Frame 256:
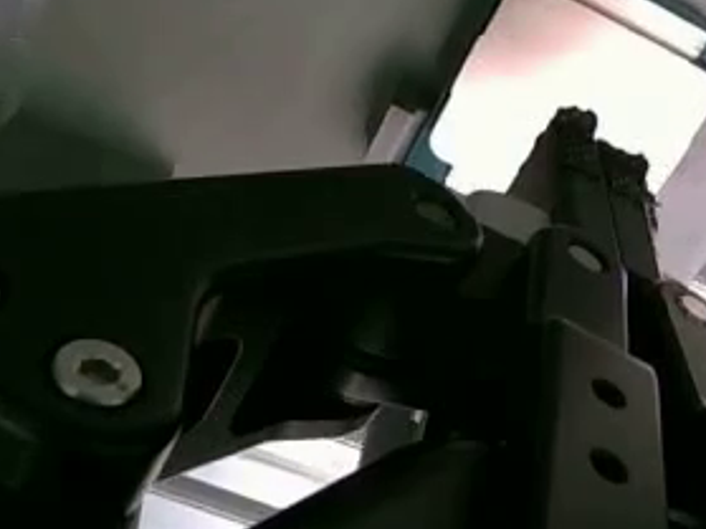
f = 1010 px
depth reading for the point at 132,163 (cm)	21.5
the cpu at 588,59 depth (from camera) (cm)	17.2
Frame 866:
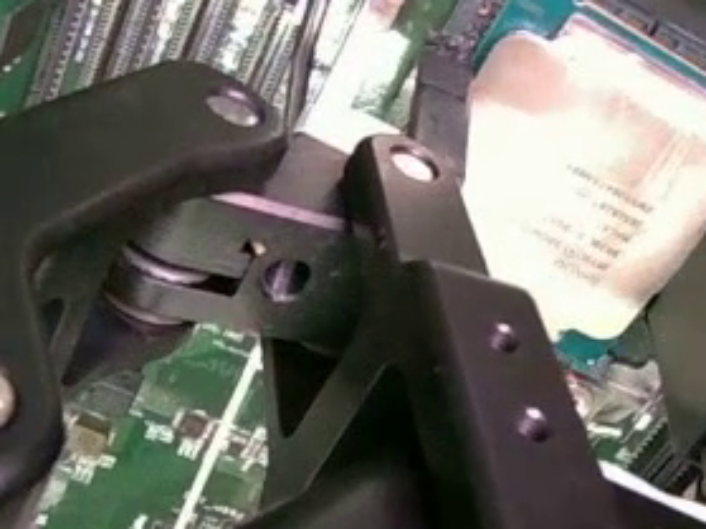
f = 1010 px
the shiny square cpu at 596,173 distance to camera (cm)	14.0
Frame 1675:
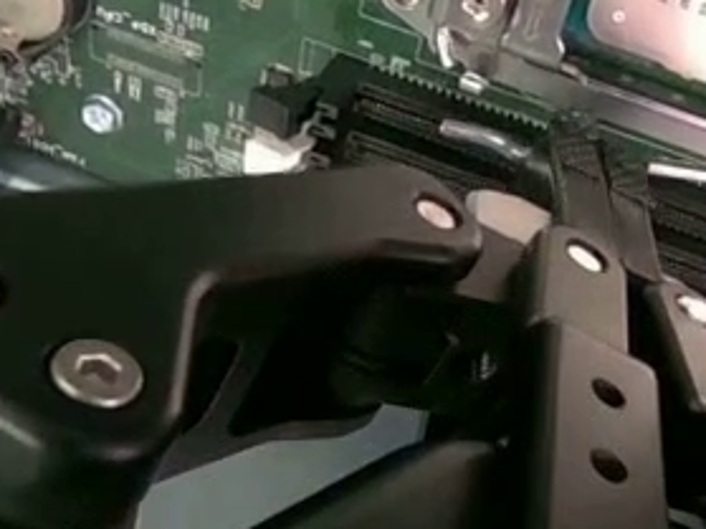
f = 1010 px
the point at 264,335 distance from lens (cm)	9.8
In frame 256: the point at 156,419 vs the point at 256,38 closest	point at 156,419
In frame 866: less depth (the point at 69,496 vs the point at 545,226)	point at 545,226
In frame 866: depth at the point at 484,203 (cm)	14.4
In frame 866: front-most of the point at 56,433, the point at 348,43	point at 56,433
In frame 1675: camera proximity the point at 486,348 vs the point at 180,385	point at 180,385
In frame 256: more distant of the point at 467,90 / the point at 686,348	point at 467,90
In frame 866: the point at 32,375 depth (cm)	7.0
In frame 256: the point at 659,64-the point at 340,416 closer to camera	point at 340,416
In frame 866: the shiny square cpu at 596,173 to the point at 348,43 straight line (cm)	4.1
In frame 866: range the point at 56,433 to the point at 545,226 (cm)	9.0
